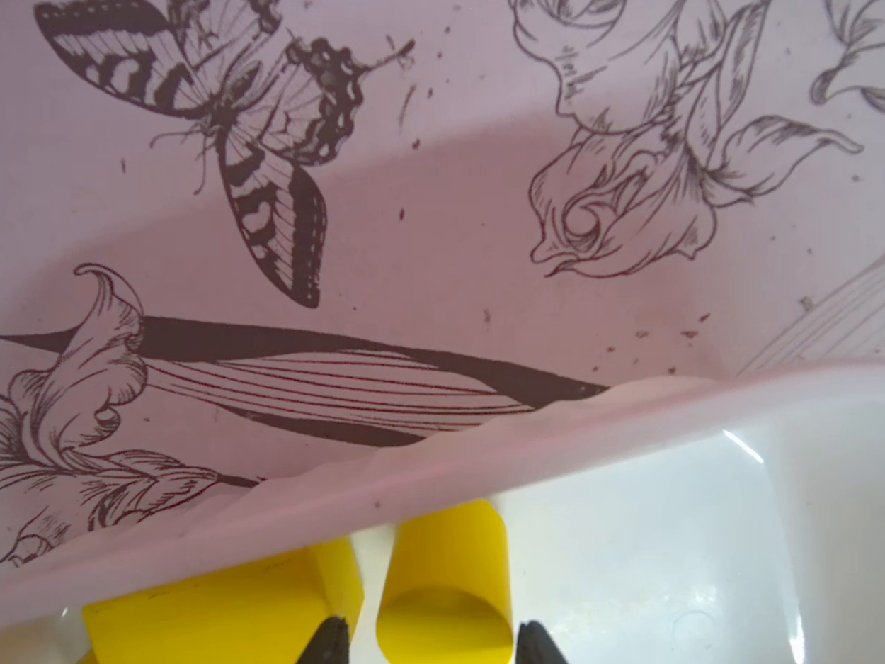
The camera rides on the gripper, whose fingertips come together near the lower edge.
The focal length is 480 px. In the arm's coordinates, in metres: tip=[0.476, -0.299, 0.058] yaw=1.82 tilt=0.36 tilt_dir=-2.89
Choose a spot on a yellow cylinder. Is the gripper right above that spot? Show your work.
Yellow cylinder: pixel (444, 624)
Where the gripper would land: (436, 624)
Gap right in the image ≈ 0.002 m
Gap up in the image ≈ 0.000 m
Image right, in the arm's axes = (cos(yaw), sin(yaw)) = (cos(1.82), sin(1.82)) = (-0.247, 0.969)
Image up, in the arm's axes = (-sin(yaw), cos(yaw)) = (-0.969, -0.247)
Move = gap right × image right + gap up × image up = 0.002 × (-0.247, 0.969) + 0.000 × (-0.969, -0.247) = (0.000, 0.002) m
New position = tip + move = (0.476, -0.299) + (0.000, 0.002) = (0.476, -0.297) m
Length of the move = √(0.000² + 0.002²) = 0.002 m
Lined up (within 0.02 m)? 0.002 < 0.02, so yes
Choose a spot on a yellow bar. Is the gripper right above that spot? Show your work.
Yellow bar: pixel (205, 642)
Where the gripper would land: (436, 624)
Gap right in the image ≈ -0.052 m
Gap up in the image ≈ -0.007 m
Image right, in the arm's axes = (cos(yaw), sin(yaw)) = (cos(1.82), sin(1.82)) = (-0.247, 0.969)
Image up, in the arm's axes = (-sin(yaw), cos(yaw)) = (-0.969, -0.247)
Move = gap right × image right + gap up × image up = -0.052 × (-0.247, 0.969) + (-0.007) × (-0.969, -0.247) = (0.020, -0.049) m
New position = tip + move = (0.476, -0.299) + (0.020, -0.049) = (0.496, -0.348) m
Length of the move = √(0.020² + (-0.049)²) = 0.053 m
Lined up (within 0.02 m)? 0.053 ≥ 0.02, so no
